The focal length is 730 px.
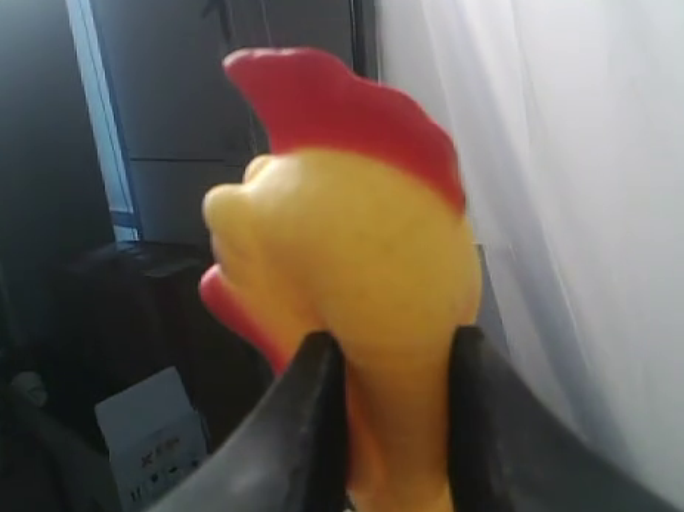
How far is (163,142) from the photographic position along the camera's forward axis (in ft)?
7.196

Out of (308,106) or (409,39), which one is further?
(409,39)

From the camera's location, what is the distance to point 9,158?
7.773ft

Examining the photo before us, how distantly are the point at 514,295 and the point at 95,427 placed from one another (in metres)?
1.019

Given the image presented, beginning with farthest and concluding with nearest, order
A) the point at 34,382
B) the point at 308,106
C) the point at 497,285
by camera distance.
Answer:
the point at 34,382 > the point at 497,285 > the point at 308,106

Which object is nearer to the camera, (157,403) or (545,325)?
(545,325)

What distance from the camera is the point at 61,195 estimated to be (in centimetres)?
246.6

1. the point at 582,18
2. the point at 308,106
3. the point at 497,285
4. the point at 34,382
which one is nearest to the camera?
the point at 308,106

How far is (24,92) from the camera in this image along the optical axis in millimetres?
2375

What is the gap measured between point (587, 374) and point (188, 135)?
146.9 cm

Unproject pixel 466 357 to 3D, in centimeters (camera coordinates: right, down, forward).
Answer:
(1.7, 1.4, 10.1)

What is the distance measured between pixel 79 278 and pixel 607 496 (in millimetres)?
2230

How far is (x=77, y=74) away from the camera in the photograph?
2471mm

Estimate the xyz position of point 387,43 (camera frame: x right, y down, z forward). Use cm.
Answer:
(6.3, -29.5, 98.8)

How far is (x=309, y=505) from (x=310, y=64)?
0.213ft

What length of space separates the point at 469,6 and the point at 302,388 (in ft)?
2.730

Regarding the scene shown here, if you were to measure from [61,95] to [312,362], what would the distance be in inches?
101.36

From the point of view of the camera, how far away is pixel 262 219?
0.376 ft

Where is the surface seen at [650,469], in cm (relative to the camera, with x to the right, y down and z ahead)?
(35.2, 24.3, 84.1)

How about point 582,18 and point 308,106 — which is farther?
point 582,18

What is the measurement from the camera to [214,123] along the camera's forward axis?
6.324 feet

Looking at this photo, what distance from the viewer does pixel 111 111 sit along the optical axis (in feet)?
8.025

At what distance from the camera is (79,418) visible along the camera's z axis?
1.672 meters
